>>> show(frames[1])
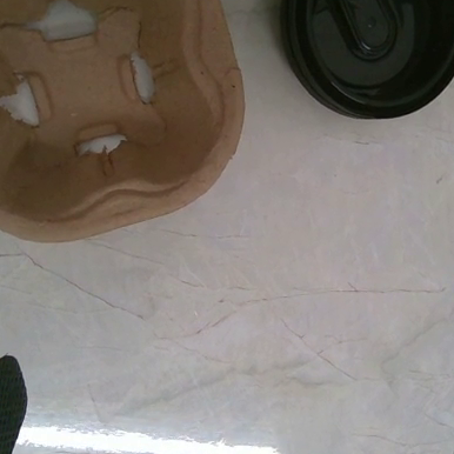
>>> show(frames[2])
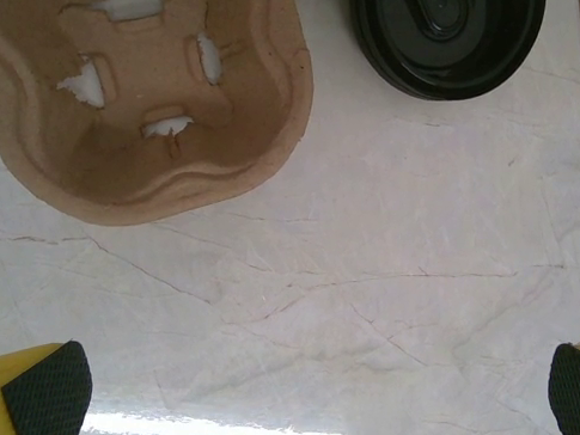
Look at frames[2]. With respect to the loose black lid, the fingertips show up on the left side of the frame.
